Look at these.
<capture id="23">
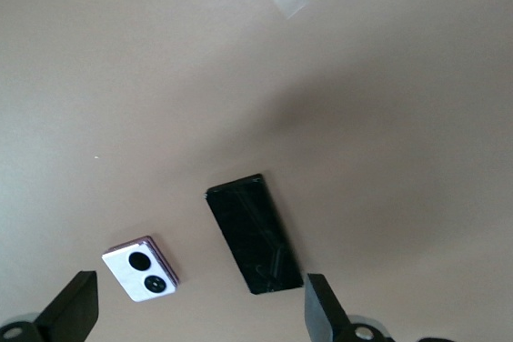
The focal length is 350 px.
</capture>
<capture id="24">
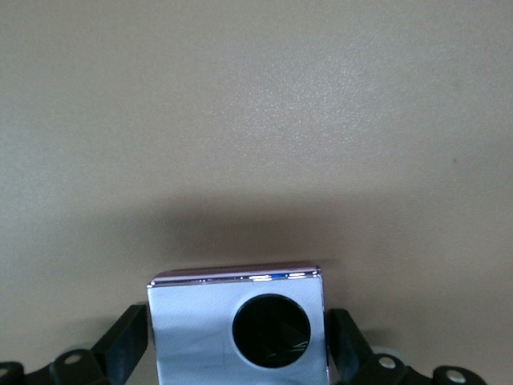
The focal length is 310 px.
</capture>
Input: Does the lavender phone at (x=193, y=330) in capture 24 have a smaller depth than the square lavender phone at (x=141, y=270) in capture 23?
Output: yes
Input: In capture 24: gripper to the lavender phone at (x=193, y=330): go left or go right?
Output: left
